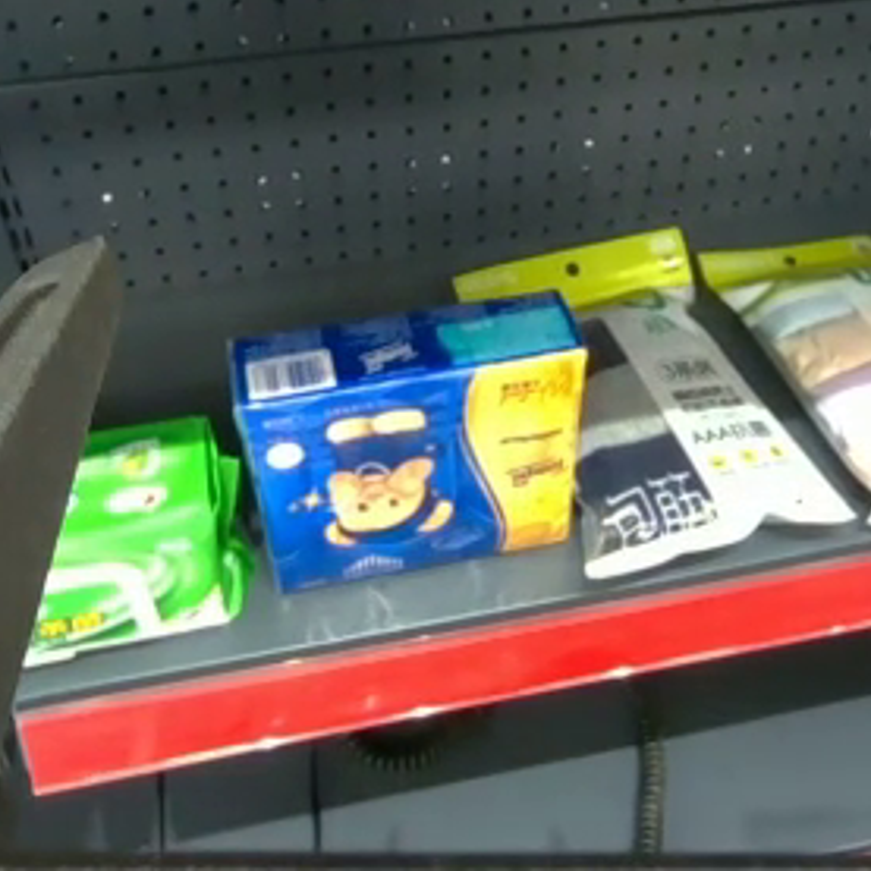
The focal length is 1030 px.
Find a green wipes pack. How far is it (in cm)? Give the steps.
Location: (152, 558)
Edges: (112, 429), (144, 637)
Size in pixels = √((144 - 112)² + (637 - 429)²) = 210 px
Actual size ≈ 10.3 cm
Depth = focal length · actual size / size in pixels = 1030 · 10.3 / 210 = 50.5 cm
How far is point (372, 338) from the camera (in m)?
0.481
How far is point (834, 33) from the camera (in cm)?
63.8
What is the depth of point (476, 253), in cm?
69.2
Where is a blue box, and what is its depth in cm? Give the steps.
Location: (404, 413)
Edges: (252, 467), (580, 411)
Size in pixels = √((580 - 252)² + (467 - 411)²) = 333 px
Actual size ≈ 15.7 cm
Depth = focal length · actual size / size in pixels = 1030 · 15.7 / 333 = 48.6 cm
